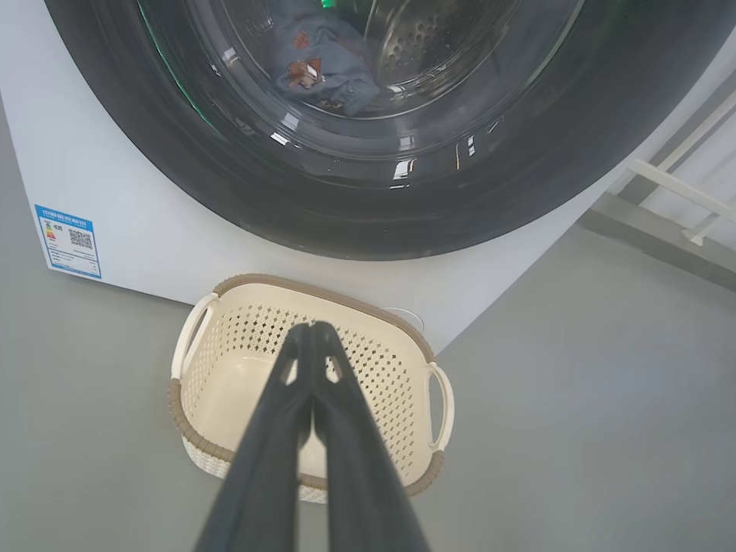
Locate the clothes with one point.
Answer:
[323,58]

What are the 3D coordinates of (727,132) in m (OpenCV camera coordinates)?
(1.096, -0.439, 1.197)

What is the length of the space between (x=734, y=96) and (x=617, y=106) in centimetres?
125.0

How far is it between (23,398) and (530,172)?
54.8 centimetres

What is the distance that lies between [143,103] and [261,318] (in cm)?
28.4

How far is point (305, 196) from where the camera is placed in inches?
13.32

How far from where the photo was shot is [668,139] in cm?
123.7

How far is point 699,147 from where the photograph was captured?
1.236 m

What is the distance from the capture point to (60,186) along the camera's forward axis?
349 millimetres

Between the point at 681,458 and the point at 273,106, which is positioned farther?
the point at 681,458

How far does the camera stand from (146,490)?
352 mm

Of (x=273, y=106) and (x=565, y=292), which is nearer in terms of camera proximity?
(x=273, y=106)

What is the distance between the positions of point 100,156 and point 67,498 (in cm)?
33.1

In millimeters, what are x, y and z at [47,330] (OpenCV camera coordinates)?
(-391, 67, 408)

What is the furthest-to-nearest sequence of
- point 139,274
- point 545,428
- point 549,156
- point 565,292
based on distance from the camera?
point 565,292 > point 545,428 > point 139,274 > point 549,156

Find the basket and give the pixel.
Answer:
[231, 382]

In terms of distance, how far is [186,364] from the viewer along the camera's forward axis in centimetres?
34.5

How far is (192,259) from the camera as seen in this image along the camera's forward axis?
0.433m

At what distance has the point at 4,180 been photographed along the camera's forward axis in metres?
0.488
